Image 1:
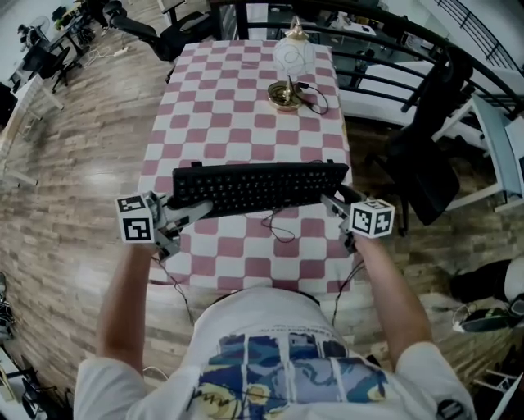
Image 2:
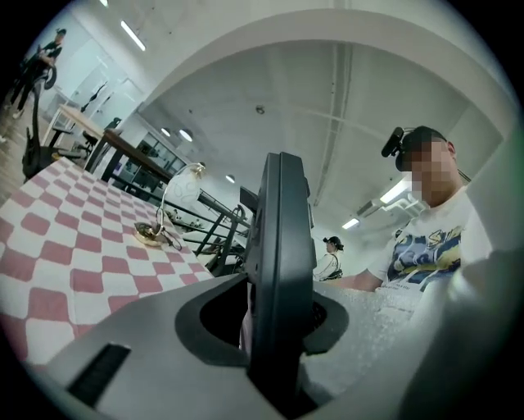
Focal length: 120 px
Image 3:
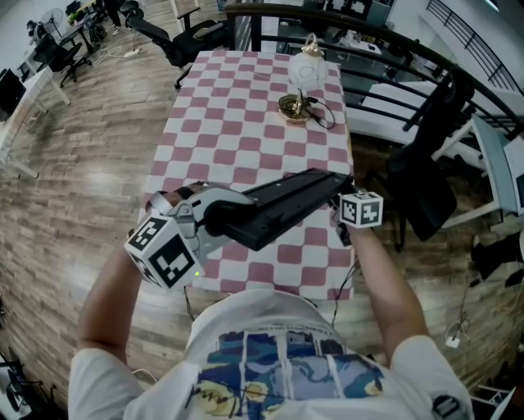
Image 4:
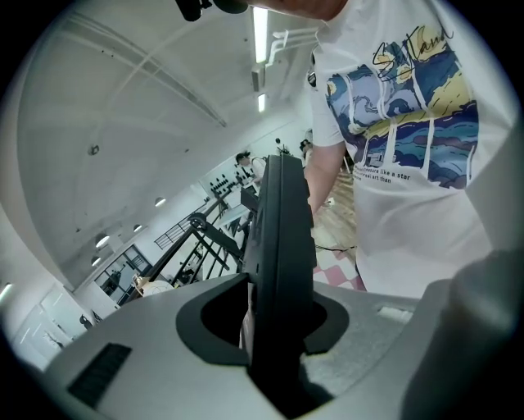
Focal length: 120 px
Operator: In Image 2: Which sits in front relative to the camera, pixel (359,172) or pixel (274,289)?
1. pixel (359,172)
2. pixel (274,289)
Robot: 2
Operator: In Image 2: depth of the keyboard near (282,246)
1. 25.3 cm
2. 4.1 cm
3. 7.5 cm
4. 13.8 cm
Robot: 3
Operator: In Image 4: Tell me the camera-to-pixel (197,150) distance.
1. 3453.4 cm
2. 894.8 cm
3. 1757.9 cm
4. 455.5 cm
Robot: 4
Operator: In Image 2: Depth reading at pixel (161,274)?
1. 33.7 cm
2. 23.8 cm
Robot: 1
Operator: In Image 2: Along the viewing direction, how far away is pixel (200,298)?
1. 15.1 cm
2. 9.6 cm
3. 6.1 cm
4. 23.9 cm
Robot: 3
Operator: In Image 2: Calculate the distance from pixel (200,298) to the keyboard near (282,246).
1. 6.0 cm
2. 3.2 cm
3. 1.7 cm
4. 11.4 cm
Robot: 1
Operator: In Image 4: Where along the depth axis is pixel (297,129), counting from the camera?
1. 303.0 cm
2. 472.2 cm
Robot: 2
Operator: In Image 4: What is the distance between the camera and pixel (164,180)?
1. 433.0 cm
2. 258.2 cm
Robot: 1
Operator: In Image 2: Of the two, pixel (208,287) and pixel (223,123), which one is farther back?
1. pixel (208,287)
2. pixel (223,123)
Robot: 2
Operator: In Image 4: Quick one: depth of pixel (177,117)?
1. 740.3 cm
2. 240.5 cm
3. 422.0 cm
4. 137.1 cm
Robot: 2
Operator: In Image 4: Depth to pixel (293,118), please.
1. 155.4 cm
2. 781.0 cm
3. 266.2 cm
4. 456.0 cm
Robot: 4
